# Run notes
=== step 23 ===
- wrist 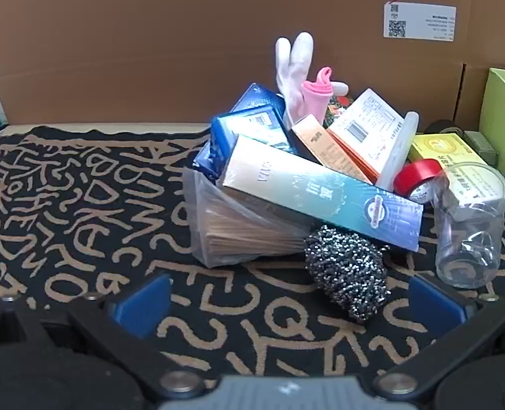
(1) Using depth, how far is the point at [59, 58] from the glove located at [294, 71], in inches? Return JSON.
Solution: {"result_in": 12.6}
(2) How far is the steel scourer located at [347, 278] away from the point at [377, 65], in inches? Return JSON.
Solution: {"result_in": 10.2}
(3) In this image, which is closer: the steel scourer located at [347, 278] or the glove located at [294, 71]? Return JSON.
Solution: {"result": "steel scourer"}
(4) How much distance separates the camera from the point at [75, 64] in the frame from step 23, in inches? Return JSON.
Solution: {"result_in": 16.6}
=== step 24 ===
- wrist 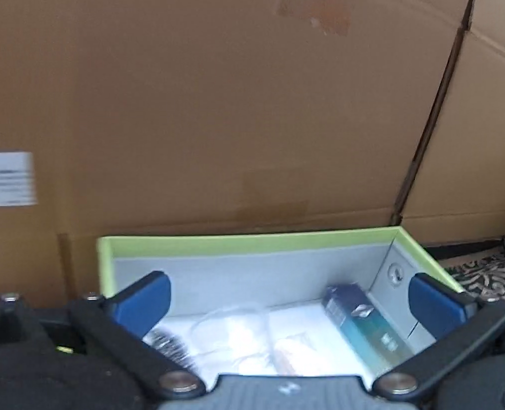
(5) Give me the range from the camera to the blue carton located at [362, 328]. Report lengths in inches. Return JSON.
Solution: {"result_in": 12.2}
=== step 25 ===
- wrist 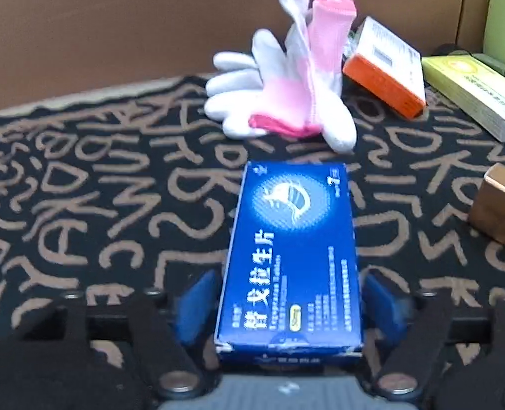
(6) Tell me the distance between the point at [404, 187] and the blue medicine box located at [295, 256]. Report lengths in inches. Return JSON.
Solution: {"result_in": 3.9}
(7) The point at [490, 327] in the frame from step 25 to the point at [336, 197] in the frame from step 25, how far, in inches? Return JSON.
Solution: {"result_in": 4.0}
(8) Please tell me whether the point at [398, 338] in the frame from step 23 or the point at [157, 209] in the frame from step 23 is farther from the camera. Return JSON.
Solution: {"result": "point at [157, 209] in the frame from step 23"}
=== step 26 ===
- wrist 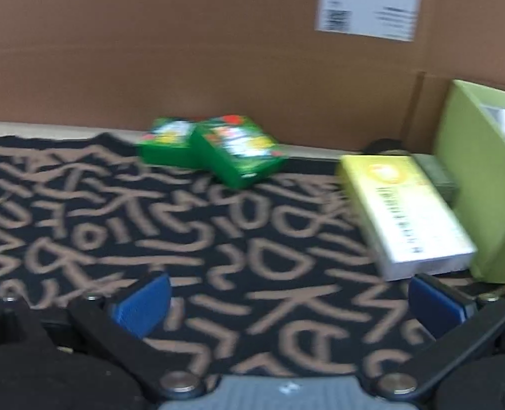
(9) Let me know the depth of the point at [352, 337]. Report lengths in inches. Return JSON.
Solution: {"result_in": 7.6}
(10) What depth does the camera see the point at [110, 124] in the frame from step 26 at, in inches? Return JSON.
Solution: {"result_in": 13.7}
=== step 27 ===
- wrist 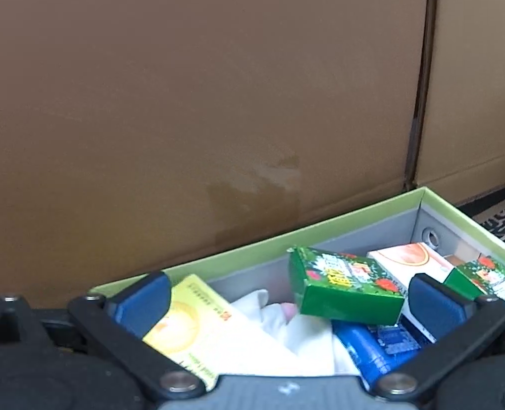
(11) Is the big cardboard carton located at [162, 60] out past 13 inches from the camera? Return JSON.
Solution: {"result": false}
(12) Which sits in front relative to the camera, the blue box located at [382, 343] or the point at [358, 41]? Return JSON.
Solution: {"result": "blue box located at [382, 343]"}
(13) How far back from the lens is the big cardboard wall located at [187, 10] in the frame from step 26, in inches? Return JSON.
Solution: {"result_in": 10.7}
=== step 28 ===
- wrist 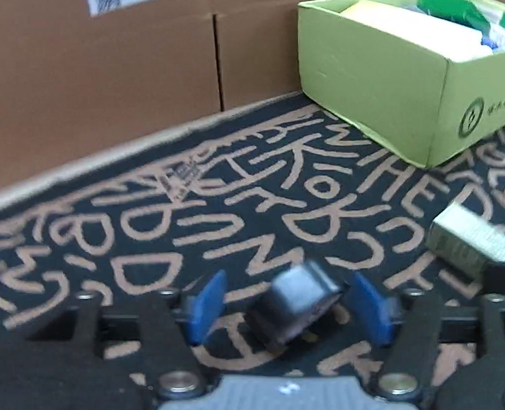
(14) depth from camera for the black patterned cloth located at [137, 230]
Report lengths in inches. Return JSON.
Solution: {"result_in": 9.0}
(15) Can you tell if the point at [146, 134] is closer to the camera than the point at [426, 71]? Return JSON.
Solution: {"result": false}
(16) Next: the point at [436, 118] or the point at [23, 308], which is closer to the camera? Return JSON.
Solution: {"result": "point at [23, 308]"}
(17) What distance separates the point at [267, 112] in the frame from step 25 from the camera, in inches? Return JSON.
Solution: {"result_in": 10.0}
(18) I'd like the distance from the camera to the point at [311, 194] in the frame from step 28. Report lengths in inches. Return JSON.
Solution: {"result_in": 9.6}
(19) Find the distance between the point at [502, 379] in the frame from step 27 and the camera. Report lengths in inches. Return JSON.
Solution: {"result_in": 2.0}
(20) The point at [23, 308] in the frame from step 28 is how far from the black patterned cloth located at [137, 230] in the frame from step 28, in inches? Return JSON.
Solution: {"result_in": 3.5}
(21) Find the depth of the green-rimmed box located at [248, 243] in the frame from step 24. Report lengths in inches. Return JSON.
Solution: {"result_in": 11.2}
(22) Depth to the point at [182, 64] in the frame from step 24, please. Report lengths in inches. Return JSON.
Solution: {"result_in": 8.3}
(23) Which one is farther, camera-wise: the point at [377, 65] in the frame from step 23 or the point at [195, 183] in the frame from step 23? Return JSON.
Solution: {"result": "point at [377, 65] in the frame from step 23"}
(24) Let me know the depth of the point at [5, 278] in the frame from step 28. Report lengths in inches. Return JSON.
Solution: {"result_in": 7.8}
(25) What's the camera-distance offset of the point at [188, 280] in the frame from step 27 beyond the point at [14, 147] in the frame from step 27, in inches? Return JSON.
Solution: {"result_in": 2.6}
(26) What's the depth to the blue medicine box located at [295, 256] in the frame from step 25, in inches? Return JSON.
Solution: {"result_in": 5.8}
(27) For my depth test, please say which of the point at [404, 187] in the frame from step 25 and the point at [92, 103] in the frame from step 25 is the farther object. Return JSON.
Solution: {"result": "point at [92, 103] in the frame from step 25"}
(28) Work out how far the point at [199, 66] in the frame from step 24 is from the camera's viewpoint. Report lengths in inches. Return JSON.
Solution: {"result_in": 8.5}
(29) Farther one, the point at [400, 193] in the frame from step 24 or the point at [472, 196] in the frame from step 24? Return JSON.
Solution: {"result": "point at [472, 196] in the frame from step 24"}
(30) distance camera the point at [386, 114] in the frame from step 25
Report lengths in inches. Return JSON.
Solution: {"result_in": 10.5}
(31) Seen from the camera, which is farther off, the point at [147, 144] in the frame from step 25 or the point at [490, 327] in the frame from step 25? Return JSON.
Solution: {"result": "point at [147, 144] in the frame from step 25"}
